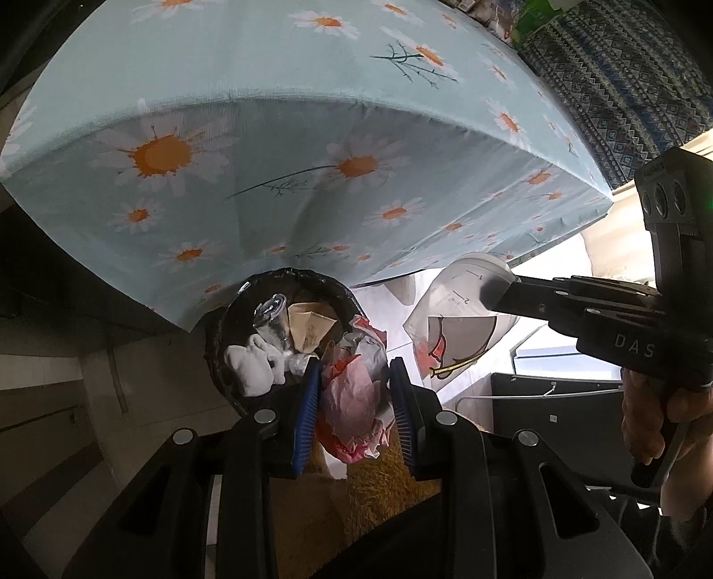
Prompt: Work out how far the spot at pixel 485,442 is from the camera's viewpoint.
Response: Its depth is about 6.7 centimetres.

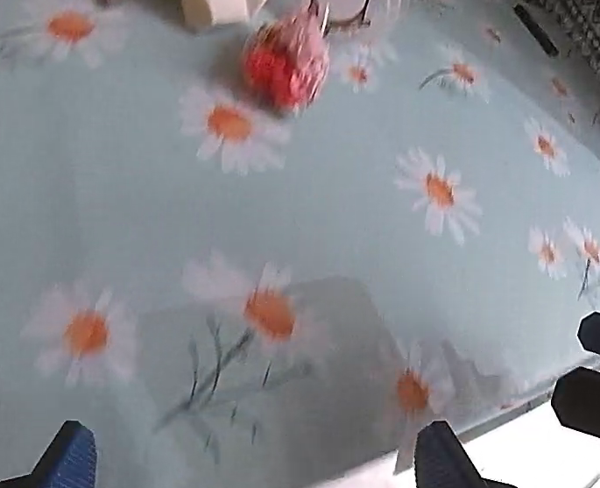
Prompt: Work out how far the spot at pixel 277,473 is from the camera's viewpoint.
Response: Its depth is about 18.8 centimetres.

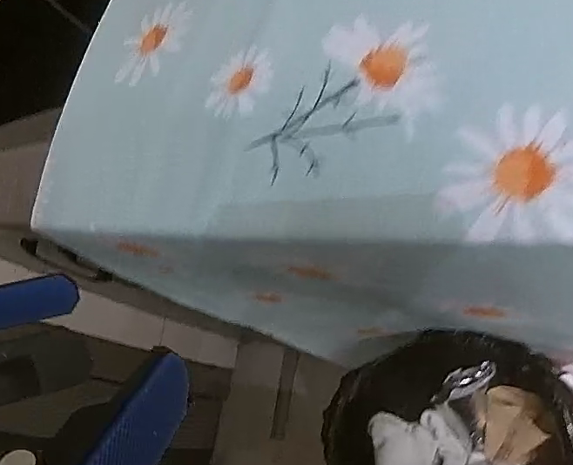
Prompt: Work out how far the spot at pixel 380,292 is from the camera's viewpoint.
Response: Its depth is about 26.7 centimetres.

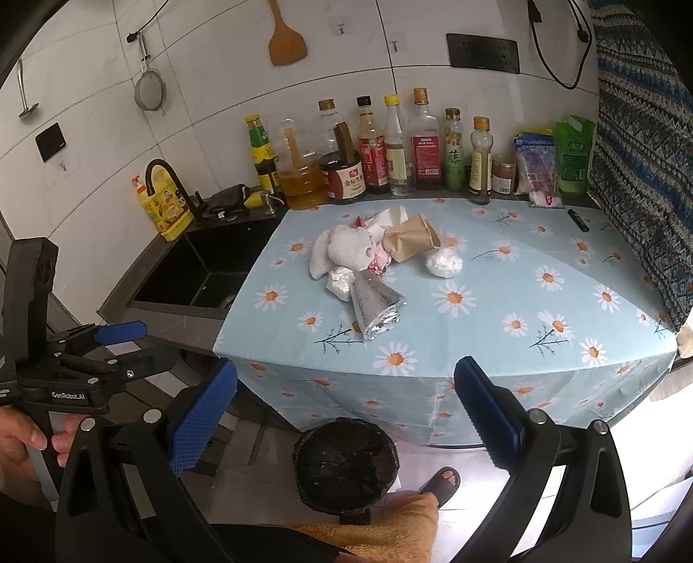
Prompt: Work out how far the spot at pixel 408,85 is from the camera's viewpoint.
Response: Its depth is about 46.3 centimetres.

